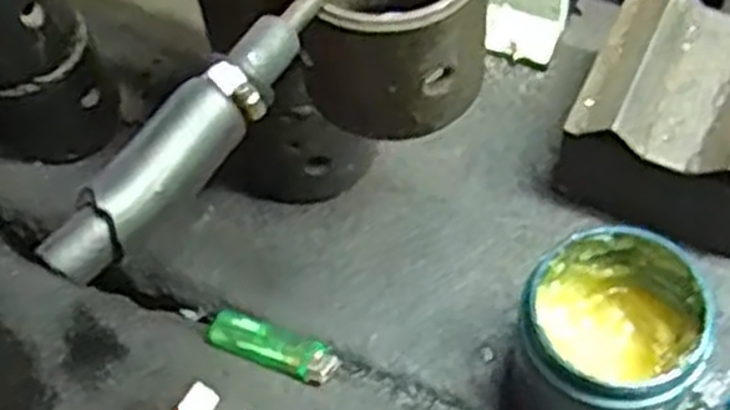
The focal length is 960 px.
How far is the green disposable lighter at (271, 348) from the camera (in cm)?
56.1
